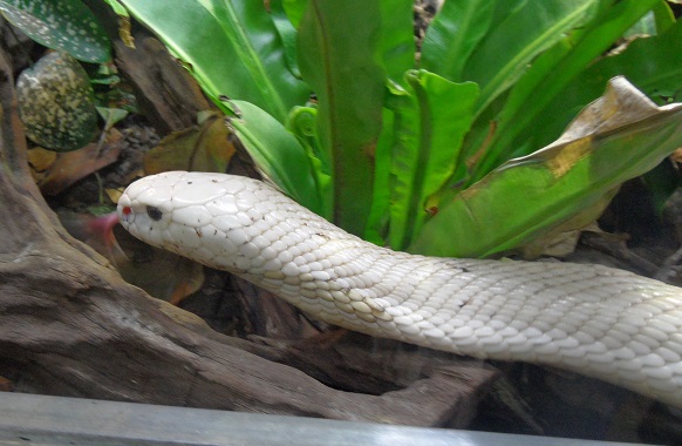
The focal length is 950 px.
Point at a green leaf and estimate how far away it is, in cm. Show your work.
Pixel: (423, 146)
Edge pixels: (397, 249), (442, 78)
Size in the image = √((442 − 397)² + (249 − 78)²) = 177 px
Real size ≈ 8.0 cm
Depth = focal length × real size / size in the image = 950 × 8.0 / 177 = 42.9 cm
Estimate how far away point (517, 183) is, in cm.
40.5
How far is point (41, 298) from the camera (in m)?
0.39
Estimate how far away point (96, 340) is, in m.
0.39
